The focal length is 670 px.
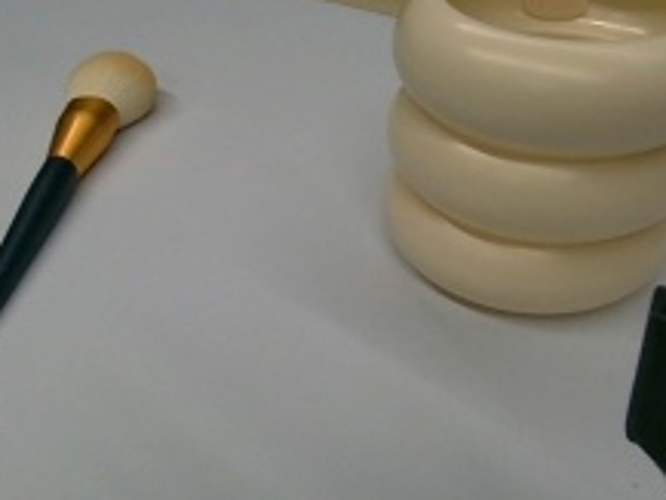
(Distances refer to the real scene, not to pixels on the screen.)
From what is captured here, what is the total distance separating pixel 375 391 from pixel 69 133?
0.193 meters

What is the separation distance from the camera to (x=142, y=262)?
0.265 metres

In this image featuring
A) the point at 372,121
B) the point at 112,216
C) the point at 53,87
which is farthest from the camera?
the point at 53,87

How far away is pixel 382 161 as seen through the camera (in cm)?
31.7

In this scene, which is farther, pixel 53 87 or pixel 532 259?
pixel 53 87

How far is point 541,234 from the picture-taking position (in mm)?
216

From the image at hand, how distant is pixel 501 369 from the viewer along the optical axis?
225 mm

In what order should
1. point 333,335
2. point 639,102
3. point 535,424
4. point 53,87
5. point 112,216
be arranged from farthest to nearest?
point 53,87
point 112,216
point 333,335
point 535,424
point 639,102

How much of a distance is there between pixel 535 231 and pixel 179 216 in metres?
0.147

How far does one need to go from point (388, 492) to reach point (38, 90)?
313 millimetres

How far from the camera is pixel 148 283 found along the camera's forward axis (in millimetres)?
256

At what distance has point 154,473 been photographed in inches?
7.64

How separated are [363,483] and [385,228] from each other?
0.115 metres

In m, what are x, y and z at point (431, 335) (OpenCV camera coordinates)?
(0.033, 0.029, 0.236)

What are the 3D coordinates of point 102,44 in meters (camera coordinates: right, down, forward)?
(-0.152, -0.137, 0.425)

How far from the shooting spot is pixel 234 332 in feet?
0.777

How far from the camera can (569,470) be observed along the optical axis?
19.8 cm

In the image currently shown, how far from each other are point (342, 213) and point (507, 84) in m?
0.109

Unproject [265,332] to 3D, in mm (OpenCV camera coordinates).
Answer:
(-24, 29, 237)

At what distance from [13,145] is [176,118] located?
0.088 m

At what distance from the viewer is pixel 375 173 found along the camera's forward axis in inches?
12.19

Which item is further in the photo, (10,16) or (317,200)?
(10,16)

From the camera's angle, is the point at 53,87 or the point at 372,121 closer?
the point at 372,121
